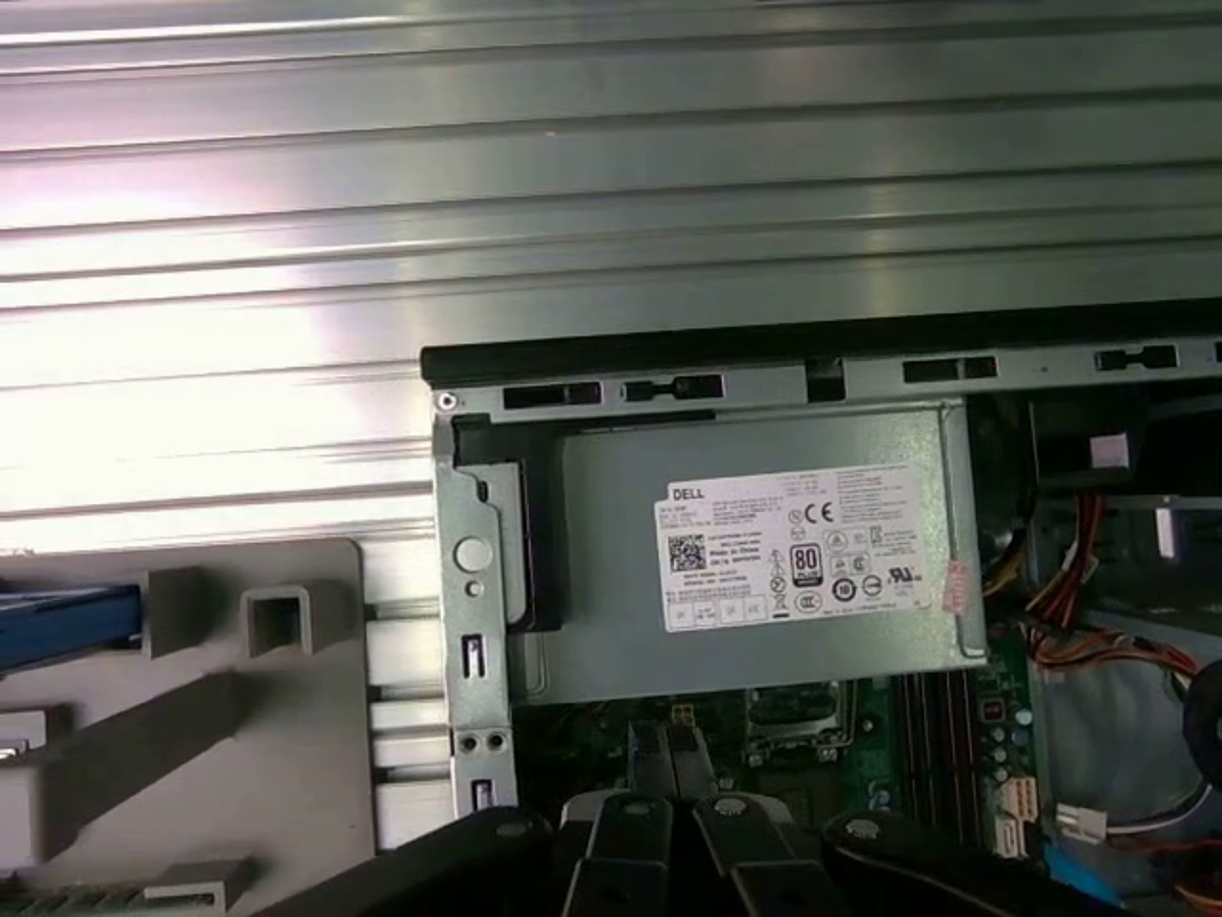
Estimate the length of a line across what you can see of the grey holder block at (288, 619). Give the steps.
Actual size ≈ 5.3 cm
Edge pixels: (241, 625), (353, 613)
Size in the image = √((353 − 241)² + (625 − 613)²) = 113 px
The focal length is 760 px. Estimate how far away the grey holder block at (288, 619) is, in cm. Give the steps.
Distance from the camera = focal length × actual size ÷ size in the image = 760 × 5.3 ÷ 113 = 35.6 cm
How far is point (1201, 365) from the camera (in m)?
0.21
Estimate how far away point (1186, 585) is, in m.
0.37
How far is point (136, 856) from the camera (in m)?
0.35
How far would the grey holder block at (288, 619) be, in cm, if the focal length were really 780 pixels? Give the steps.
Distance from the camera = focal length × actual size ÷ size in the image = 780 × 5.3 ÷ 113 = 36.6 cm
